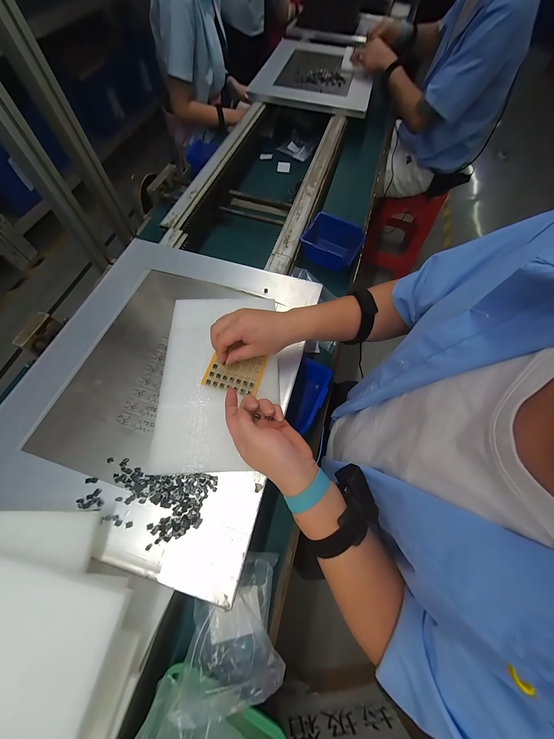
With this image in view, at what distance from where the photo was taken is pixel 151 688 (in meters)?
0.304

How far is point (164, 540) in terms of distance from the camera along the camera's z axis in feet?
1.035

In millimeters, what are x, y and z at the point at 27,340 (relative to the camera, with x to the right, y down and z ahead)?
(-512, -59, 511)

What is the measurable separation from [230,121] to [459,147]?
89.1 centimetres

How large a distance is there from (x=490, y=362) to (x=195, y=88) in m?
1.218

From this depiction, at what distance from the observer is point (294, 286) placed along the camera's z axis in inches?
19.38

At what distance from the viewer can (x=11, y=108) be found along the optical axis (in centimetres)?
41.4

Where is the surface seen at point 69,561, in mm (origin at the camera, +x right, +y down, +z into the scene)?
(-230, 213, 276)

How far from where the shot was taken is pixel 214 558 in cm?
31.4

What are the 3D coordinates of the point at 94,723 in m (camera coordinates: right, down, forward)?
(-0.174, 0.336, 0.237)

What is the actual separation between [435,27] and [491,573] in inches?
72.25

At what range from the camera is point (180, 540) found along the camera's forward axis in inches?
12.44

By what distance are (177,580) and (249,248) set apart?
2.562ft

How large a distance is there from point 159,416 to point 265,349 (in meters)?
0.189

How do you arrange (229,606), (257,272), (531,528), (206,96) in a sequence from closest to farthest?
(531,528)
(229,606)
(257,272)
(206,96)

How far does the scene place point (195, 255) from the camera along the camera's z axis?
0.509 metres

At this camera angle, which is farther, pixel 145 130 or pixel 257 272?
pixel 145 130

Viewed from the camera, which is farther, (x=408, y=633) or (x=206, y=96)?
(x=206, y=96)

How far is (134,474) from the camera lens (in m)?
0.345

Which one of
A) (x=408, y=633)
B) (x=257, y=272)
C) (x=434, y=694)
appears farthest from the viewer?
(x=257, y=272)

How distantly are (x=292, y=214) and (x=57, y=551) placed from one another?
0.732m

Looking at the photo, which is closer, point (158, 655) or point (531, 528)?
point (531, 528)

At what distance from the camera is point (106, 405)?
384 millimetres
